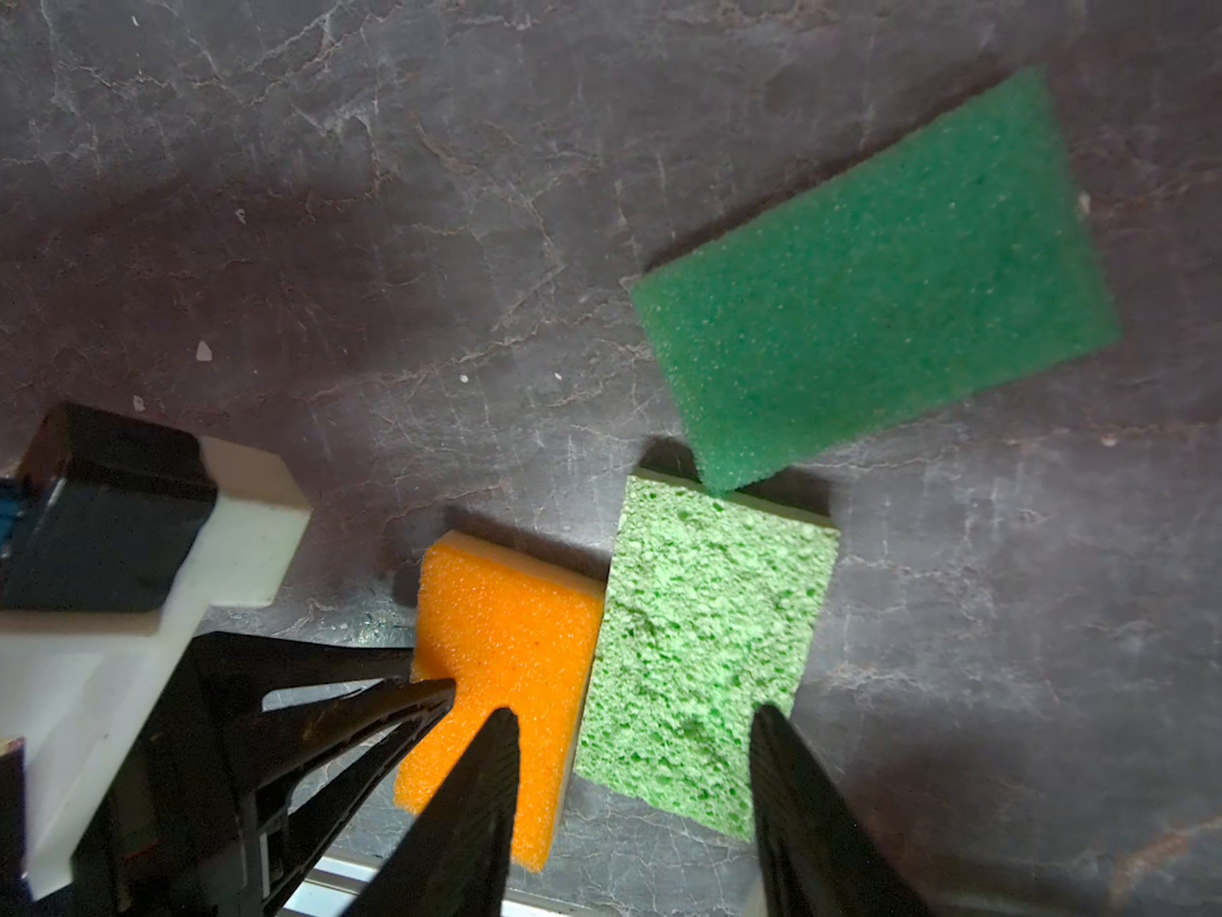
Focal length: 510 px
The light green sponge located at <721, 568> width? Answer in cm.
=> Just about 6.8 centimeters.
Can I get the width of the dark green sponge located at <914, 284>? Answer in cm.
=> Just about 6.6 centimeters.
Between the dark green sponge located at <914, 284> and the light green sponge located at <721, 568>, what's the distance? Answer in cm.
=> Looks like 9.7 centimeters.
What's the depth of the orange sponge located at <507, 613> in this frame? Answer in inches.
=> Close to 7.6 inches.
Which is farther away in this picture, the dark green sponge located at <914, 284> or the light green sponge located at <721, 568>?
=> The light green sponge, by depth.
